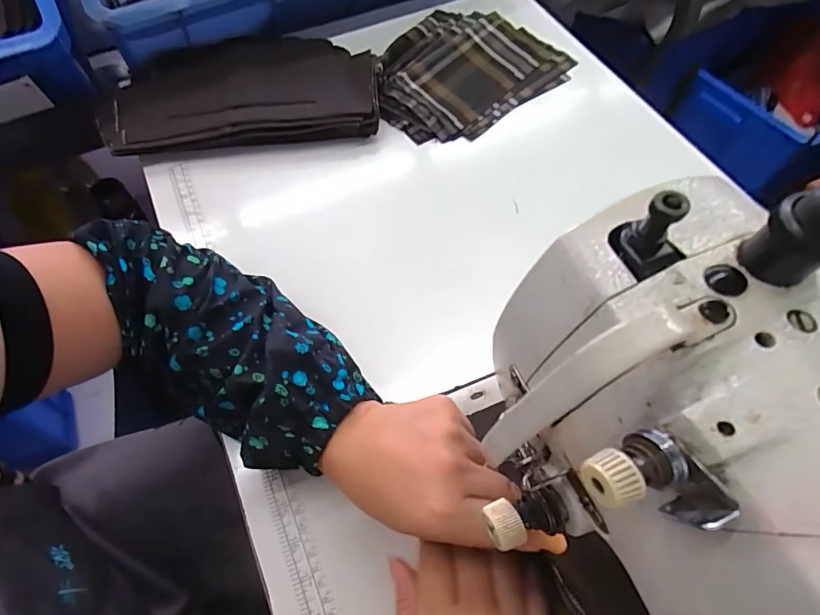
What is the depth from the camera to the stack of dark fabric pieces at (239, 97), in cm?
50.3
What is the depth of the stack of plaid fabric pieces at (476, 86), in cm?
51.8
